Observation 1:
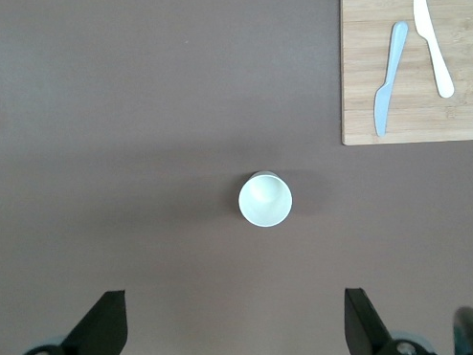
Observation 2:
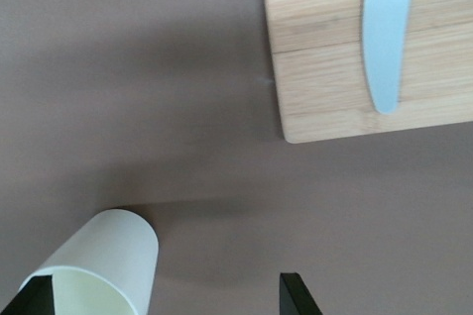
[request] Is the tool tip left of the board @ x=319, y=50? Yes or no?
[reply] Yes.
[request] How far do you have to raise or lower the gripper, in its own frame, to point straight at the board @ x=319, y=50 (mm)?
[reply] Up: 104 mm.
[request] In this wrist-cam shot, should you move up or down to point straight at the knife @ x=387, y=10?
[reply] Up.
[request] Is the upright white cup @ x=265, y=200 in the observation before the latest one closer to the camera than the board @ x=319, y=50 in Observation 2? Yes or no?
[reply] No.
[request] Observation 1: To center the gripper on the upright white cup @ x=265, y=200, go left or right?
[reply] Right.
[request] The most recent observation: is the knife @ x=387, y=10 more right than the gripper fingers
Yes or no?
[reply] Yes.
